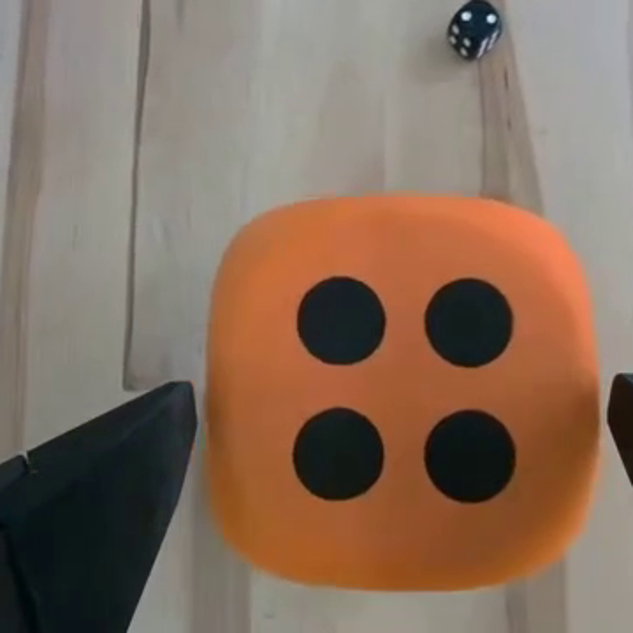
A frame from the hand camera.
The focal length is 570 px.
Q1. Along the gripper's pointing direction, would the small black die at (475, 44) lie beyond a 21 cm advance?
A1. No.

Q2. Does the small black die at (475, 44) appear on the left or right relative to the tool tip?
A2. Right.

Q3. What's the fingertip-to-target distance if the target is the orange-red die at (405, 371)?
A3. Roughly 0.8 cm.

